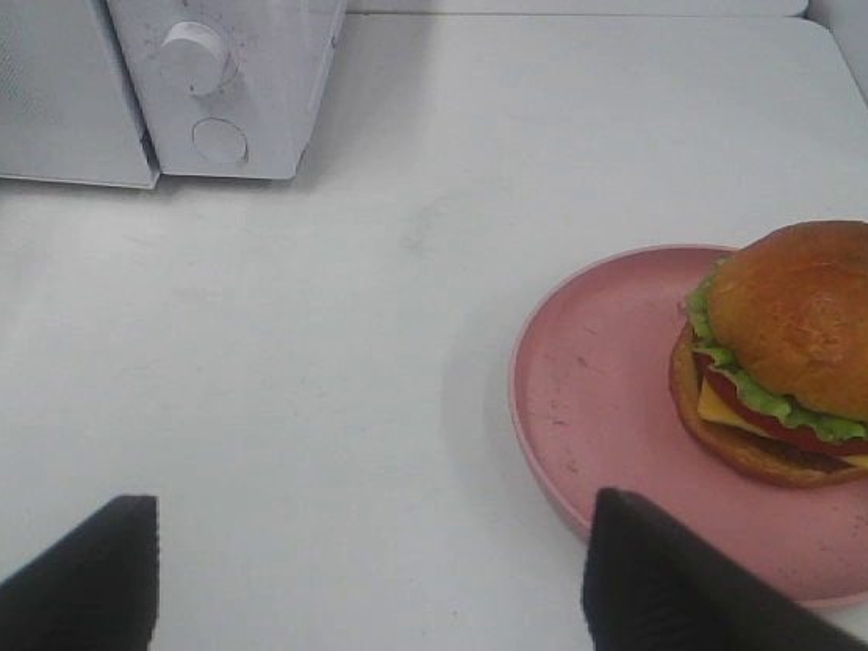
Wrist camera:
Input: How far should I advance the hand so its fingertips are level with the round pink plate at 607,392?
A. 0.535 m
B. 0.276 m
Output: B. 0.276 m
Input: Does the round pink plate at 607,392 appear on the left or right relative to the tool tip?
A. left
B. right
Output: B. right
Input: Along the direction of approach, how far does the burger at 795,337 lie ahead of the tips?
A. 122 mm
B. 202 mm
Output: B. 202 mm
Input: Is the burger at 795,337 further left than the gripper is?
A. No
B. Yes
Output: A. No
